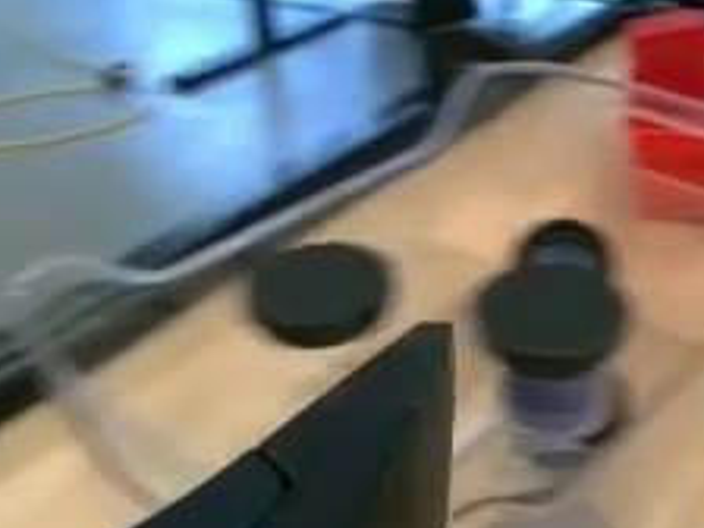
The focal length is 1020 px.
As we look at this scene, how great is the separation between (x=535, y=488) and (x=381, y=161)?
300 mm

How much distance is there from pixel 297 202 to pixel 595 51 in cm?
31.4

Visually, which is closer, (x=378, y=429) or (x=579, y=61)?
(x=378, y=429)

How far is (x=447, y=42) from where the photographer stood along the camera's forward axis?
70.6cm

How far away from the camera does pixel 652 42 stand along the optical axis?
55.2 centimetres

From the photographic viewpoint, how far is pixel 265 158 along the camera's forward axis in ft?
8.62

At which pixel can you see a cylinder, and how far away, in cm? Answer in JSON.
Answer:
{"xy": [557, 356], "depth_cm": 27.4}

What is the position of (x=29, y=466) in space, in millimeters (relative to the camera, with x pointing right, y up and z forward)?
(-120, -76, 411)

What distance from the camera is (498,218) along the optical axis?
54.5 cm

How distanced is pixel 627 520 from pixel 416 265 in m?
0.19

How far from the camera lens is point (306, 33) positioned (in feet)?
11.06

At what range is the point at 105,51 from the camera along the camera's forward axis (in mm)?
3335

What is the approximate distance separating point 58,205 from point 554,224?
2192 mm

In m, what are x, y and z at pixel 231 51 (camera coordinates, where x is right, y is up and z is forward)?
(-0.370, 0.674, 3.257)

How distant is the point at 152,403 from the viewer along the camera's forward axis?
437mm

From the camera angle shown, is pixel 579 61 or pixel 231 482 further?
pixel 579 61

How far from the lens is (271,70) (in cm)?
313.2

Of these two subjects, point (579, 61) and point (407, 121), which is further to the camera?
point (579, 61)
